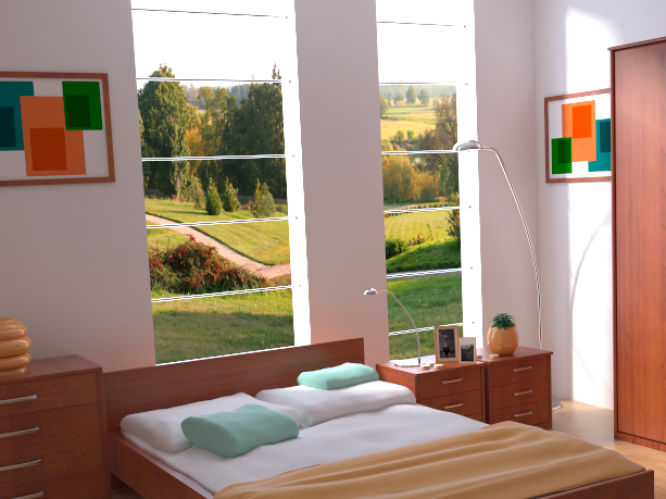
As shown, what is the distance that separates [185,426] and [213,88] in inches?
147

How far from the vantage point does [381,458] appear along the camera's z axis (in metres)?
3.61

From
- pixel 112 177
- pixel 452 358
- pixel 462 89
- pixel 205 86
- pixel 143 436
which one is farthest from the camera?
pixel 205 86

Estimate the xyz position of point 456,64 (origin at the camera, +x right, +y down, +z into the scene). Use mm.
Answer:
(751, -1116, 5919)

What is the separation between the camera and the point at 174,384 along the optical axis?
461 centimetres

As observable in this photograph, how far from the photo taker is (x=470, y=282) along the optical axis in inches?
234

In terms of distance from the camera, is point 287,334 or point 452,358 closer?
point 452,358

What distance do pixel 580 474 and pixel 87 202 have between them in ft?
8.56

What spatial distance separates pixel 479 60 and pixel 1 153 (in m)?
2.83

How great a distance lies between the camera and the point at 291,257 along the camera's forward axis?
5.39 meters

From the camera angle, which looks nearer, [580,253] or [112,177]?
[112,177]

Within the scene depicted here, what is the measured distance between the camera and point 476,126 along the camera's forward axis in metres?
5.79

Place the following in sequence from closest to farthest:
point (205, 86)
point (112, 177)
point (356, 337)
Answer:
point (112, 177) → point (356, 337) → point (205, 86)

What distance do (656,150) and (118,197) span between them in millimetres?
2597

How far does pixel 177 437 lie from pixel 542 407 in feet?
7.13

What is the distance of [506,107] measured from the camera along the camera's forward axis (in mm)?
5901

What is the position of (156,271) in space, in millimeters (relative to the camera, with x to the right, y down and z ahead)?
(-1280, 160, 7003)

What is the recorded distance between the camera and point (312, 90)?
522 centimetres

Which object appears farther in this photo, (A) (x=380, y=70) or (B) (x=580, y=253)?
(A) (x=380, y=70)

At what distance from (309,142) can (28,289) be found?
167cm

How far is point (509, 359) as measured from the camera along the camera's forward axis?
5.06 metres

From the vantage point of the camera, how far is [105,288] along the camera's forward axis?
15.4 feet

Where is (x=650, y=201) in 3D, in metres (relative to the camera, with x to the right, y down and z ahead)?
(1.53, -0.23, 4.69)
